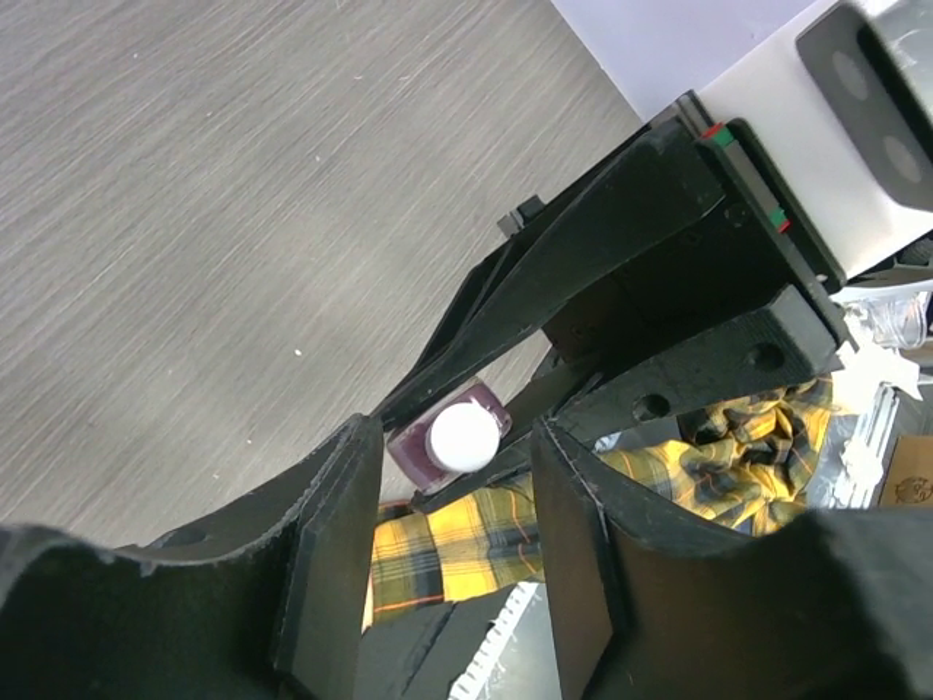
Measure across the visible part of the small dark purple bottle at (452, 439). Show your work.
Real size ≈ 3.4 cm
Edges: (404, 472), (502, 406)
Size in the image = √((502 - 404)² + (472 - 406)²) = 118 px
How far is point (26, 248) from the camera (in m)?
0.389
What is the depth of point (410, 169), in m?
0.547
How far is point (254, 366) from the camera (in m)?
0.454
